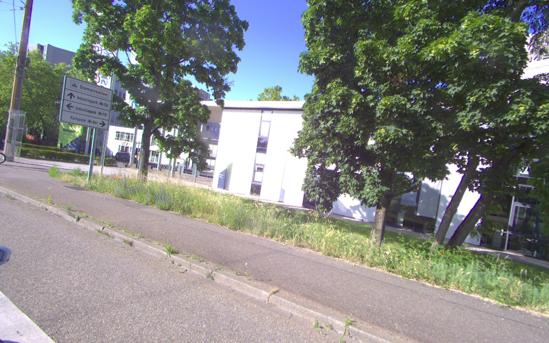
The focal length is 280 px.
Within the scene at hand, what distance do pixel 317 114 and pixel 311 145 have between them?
3688mm

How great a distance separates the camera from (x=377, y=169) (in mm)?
8387

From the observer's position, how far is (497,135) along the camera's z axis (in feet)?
20.9

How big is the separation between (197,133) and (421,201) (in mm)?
15231

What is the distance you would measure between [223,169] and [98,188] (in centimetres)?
1625

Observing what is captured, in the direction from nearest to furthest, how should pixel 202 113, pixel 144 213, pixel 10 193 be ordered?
pixel 144 213, pixel 10 193, pixel 202 113

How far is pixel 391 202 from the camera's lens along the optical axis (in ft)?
29.3

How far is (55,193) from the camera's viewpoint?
29.4ft

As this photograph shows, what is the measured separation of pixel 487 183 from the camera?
6270 millimetres

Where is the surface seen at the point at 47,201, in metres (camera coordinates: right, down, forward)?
(-5.99, 0.56, 7.39)

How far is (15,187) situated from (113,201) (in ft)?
10.2

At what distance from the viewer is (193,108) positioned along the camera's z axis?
13.6 meters

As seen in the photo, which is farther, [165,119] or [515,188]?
[165,119]

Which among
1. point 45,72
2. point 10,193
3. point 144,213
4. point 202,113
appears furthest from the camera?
point 45,72

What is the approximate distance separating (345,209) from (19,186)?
60.1 feet

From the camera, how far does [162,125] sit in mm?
15636

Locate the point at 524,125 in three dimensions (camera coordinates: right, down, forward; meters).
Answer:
(4.25, -0.89, 4.82)

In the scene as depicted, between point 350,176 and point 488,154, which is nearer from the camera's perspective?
point 488,154

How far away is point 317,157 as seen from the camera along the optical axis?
11047mm

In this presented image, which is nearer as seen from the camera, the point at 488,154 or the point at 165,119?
the point at 488,154

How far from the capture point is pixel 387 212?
29.4 feet

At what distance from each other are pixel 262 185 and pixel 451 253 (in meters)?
18.6

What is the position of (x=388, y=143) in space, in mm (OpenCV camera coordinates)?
(2212, -677, 5537)
